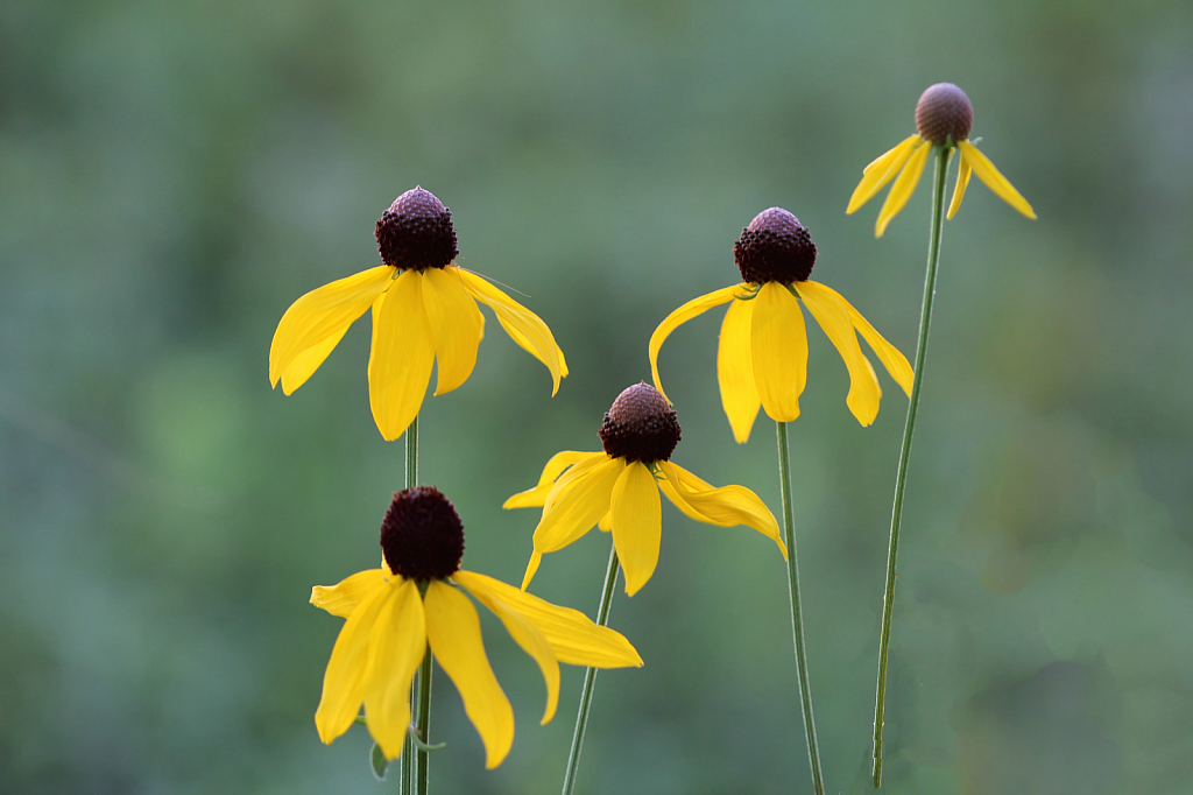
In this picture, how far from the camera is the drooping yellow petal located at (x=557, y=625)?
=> Roughly 31.0 centimetres.
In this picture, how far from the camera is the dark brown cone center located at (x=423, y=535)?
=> Roughly 30.2 centimetres.
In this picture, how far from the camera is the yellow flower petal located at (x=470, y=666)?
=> Roughly 29.6 centimetres.
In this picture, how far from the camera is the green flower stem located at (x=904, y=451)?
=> Roughly 32.4 centimetres.
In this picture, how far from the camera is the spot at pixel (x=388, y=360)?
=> Roughly 32.6 centimetres.
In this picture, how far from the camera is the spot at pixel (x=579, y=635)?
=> Roughly 30.7 centimetres.
